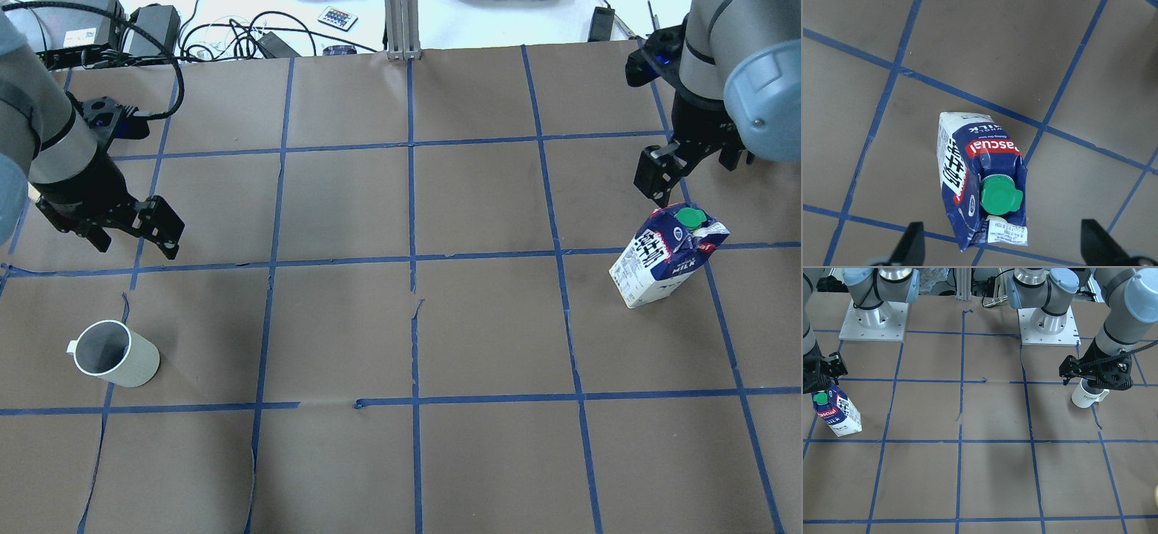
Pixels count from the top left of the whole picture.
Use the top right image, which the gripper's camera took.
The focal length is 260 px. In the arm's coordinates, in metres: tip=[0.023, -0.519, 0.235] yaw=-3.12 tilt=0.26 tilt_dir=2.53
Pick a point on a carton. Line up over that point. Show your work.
Carton: at (984, 186)
Spot straight below the gripper: (983, 189)
Offset right in the image ≈ 0.001 m
Offset up in the image ≈ 0.001 m
Image right, in the arm's axes = (cos(yaw), sin(yaw)) = (cos(-3.12), sin(-3.12)) = (-1.000, -0.022)
Image up, in the arm's axes = (-sin(yaw), cos(yaw)) = (0.022, -1.000)
Move = offset right · image right + offset up · image up = 0.001 · (-1.000, -0.022) + 0.001 · (0.022, -1.000) = (-0.001, -0.001) m
Goal = tip + move = (0.023, -0.519) + (-0.001, -0.001) = (0.022, -0.520) m
Length of the move = √((-0.001)² + (-0.001)²) = 0.001 m
Already lined up (within 0.02 m)? 0.001 < 0.02, so yes
